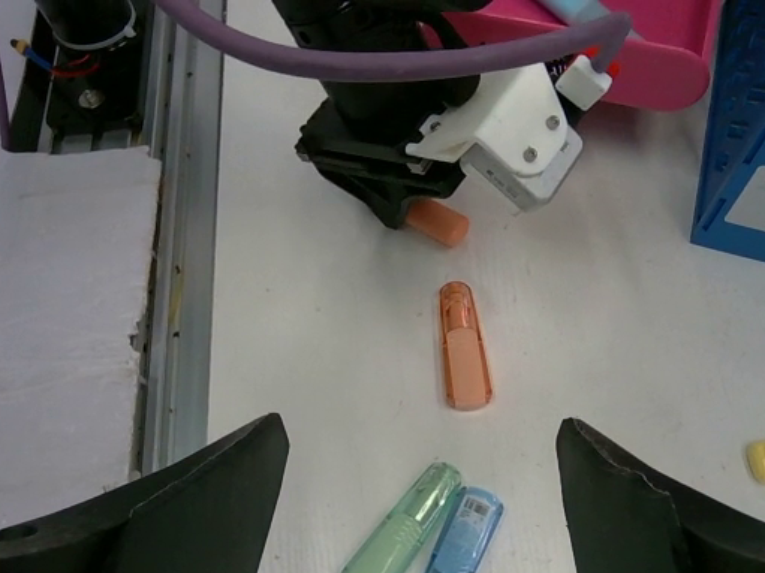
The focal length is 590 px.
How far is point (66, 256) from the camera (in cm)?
39.6
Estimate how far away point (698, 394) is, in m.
0.35
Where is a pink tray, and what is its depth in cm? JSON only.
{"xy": [665, 66], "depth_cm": 34.0}
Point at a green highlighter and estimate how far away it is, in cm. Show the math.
Location: (376, 567)
Edge pixels: (384, 518), (422, 545)
Span in pixels = sqrt((422 - 384)**2 + (545 - 518)**2) = 47 px
Real span ~ 2.5 cm
Distance = focal length * real span / span in pixels = 590 * 2.5 / 47 = 31.4 cm
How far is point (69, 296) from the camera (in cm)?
38.3
